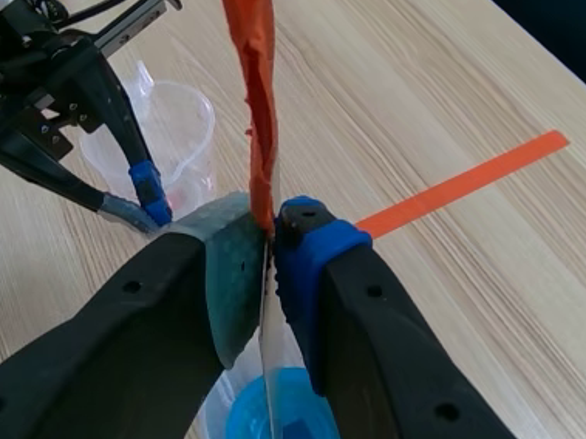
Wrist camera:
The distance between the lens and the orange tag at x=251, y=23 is 86 mm.
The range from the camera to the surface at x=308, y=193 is 499 mm.
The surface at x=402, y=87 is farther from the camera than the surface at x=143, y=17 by 253 mm.
